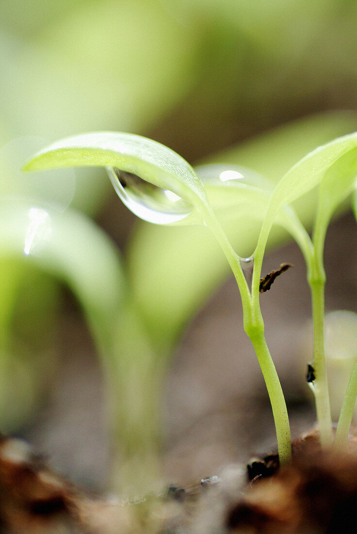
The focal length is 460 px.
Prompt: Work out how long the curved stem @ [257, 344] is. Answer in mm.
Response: about 22 mm

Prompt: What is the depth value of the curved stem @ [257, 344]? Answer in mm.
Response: about 40 mm

